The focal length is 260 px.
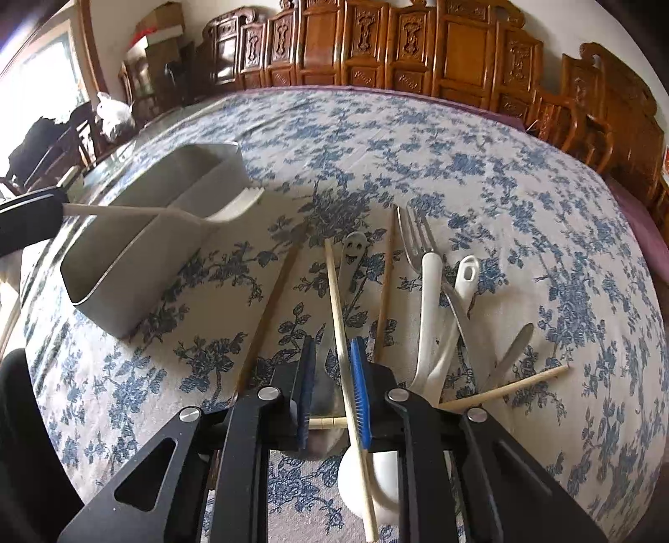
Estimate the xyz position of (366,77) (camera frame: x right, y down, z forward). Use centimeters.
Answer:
(15.7, -96.5, 92.4)

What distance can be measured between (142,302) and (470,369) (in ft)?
0.778

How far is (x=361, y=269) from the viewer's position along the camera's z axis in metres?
0.181

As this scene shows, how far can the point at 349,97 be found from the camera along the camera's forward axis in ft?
1.504

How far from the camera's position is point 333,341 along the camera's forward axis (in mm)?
151

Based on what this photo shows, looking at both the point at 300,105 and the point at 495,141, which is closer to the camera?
the point at 495,141

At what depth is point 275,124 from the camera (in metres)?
0.377

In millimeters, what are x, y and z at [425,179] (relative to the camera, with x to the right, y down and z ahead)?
(97, -108, 245)

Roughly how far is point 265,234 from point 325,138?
0.657 feet

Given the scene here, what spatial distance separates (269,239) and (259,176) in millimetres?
113

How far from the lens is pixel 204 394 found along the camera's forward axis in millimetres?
133

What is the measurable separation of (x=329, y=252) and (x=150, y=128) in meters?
0.898

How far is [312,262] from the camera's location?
18.8 centimetres

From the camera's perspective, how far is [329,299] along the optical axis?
0.168 metres

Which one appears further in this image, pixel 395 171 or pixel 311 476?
pixel 395 171

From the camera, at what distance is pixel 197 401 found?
0.428 ft

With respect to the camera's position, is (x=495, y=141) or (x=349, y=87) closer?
(x=495, y=141)

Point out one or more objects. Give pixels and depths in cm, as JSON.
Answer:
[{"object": "metal fork", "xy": [456, 304], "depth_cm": 15.4}, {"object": "light wooden chopstick", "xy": [337, 301], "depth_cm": 15.9}, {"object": "tray", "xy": [138, 267], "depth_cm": 15.1}, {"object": "butter knife", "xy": [510, 351], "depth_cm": 13.3}]
